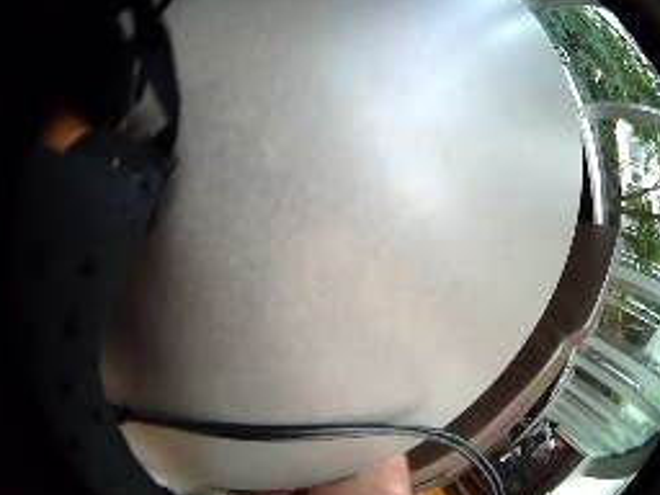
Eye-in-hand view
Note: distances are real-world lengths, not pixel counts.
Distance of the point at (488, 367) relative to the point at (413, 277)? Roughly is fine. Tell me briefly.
Roughly 11cm in a straight line.
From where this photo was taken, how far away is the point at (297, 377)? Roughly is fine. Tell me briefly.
Somewhere near 7cm.
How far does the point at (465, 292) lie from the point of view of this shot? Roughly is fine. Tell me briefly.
Maybe 7cm.
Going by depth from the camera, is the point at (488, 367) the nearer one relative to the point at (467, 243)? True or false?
false
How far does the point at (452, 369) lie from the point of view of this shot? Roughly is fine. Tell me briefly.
It's about 8cm away.
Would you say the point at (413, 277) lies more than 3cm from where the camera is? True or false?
true
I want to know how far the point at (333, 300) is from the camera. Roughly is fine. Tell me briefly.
That's 6cm.
